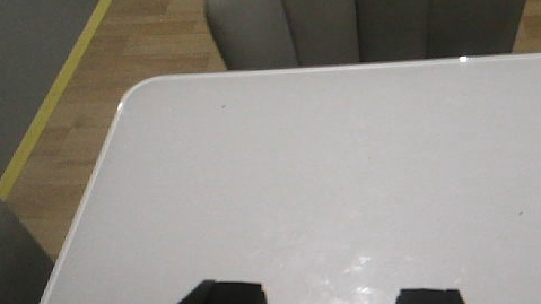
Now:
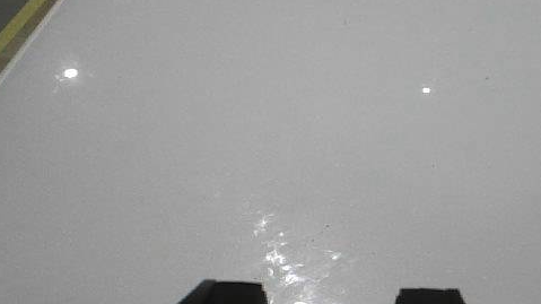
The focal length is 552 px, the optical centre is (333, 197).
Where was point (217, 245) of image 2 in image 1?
out of view
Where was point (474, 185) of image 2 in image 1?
out of view
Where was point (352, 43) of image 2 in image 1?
[381, 181]
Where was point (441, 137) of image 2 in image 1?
[481, 297]
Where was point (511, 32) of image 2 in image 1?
out of view
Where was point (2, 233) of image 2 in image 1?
out of view
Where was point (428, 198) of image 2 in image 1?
out of view
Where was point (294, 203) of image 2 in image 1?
out of view
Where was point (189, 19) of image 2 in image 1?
[219, 173]
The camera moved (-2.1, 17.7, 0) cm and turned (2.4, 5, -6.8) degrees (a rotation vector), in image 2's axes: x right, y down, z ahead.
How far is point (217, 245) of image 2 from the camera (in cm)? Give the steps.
Match in image 1: out of view, so can't triangulate
Depth by eye ≈ 41.3 cm
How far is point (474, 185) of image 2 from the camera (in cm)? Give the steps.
Match in image 1: out of view, so can't triangulate
Depth by eye ≈ 46.4 cm
